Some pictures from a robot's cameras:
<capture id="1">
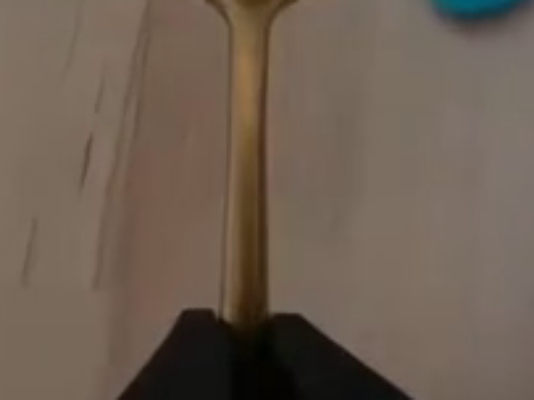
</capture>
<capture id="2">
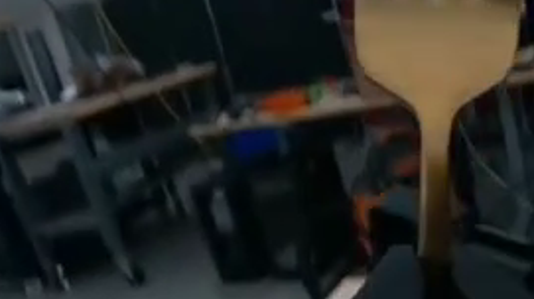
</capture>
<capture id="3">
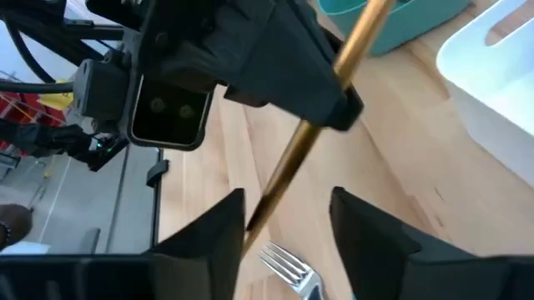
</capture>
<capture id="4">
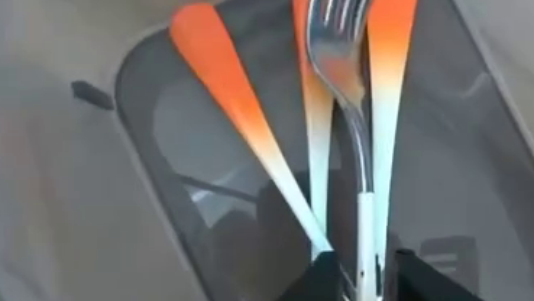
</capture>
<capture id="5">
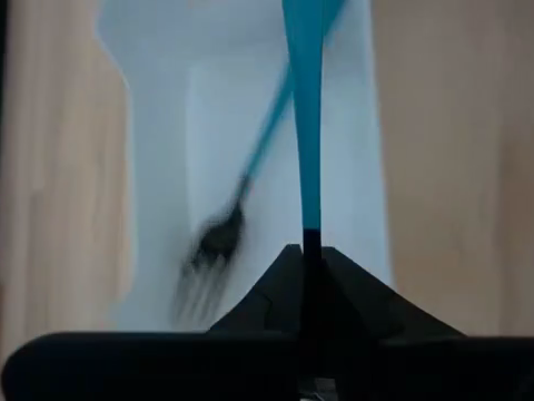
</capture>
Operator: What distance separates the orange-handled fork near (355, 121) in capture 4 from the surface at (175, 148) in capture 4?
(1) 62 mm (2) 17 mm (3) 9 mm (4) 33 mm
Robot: 1
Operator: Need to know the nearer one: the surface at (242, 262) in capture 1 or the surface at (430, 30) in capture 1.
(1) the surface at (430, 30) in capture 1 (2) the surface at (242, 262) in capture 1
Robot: 2
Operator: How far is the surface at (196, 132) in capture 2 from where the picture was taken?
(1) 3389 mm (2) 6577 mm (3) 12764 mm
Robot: 1
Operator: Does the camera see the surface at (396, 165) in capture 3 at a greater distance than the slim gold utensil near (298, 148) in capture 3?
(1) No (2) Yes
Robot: 2
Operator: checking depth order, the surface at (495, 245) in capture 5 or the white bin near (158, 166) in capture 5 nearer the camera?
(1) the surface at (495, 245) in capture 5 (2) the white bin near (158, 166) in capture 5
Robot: 1
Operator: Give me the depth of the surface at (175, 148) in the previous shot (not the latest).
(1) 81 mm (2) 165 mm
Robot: 2
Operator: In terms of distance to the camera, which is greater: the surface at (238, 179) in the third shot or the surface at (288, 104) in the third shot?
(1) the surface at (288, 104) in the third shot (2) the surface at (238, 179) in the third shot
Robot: 2
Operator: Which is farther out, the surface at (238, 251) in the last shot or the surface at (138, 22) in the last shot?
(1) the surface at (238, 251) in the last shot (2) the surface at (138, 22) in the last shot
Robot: 2
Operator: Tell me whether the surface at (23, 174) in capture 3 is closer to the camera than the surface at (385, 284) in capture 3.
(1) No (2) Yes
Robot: 1
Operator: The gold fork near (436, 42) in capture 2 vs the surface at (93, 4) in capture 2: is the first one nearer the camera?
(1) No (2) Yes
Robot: 2
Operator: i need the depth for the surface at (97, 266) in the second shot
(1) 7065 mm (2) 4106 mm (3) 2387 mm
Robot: 2
